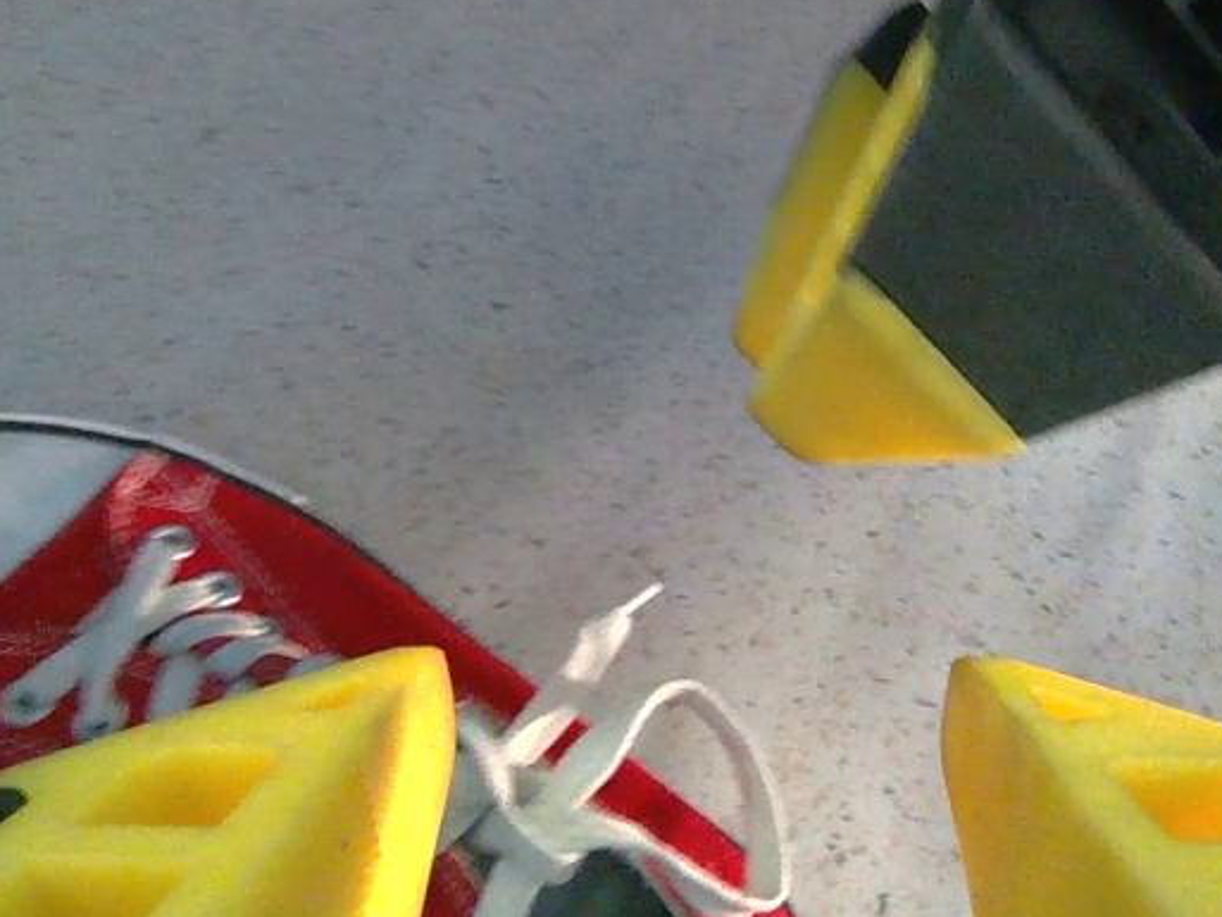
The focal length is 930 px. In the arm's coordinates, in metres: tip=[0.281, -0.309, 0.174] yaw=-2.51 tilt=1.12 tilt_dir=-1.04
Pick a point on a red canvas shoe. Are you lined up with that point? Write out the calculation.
Red canvas shoe: pixel (184, 591)
Where the gripper would land, going straight down: (597, 851)
Gap right in the image ≈ -0.093 m
Gap up in the image ≈ 0.053 m
Image right, in the arm's axes = (cos(yaw), sin(yaw)) = (cos(-2.51), sin(-2.51)) = (-0.807, -0.590)
Image up, in the arm's axes = (-sin(yaw), cos(yaw)) = (0.590, -0.807)
Move = gap right × image right + gap up × image up = -0.093 × (-0.807, -0.590) + 0.053 × (0.590, -0.807) = (0.106, 0.012) m
Target = tip + move = (0.281, -0.309) + (0.106, 0.012) = (0.387, -0.297) m
Length of the move = √(0.106² + 0.012²) = 0.107 m
Lined up (within 0.02 m)? 0.107 ≥ 0.02, so no
